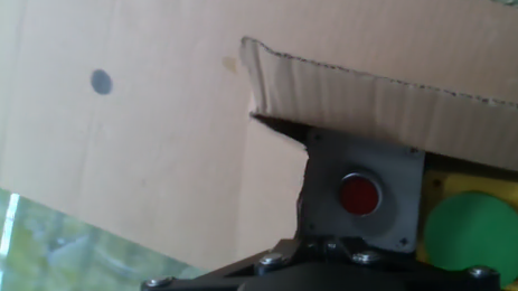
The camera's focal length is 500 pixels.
camera to the green button at pixel <474, 228> distance pls
It's about 28.7 cm away.

Measure the width of the red button at pixel <357, 189> from the image.
2.2 cm or so.

What's the depth of the red button at pixel <357, 189> in this frame?
28.7 cm, roughly.

